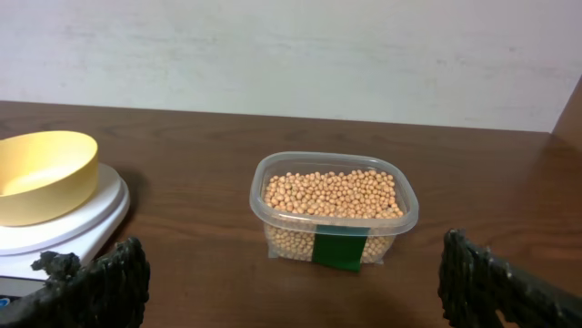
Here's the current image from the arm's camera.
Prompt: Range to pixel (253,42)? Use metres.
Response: 0.548 metres

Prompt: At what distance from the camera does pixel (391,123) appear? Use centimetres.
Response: 61.4 centimetres

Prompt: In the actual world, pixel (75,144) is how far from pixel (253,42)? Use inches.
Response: 13.6 inches

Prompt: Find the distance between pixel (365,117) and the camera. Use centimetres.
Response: 62.1 centimetres

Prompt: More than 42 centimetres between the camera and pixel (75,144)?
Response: No

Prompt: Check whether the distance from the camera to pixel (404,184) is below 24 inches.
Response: Yes

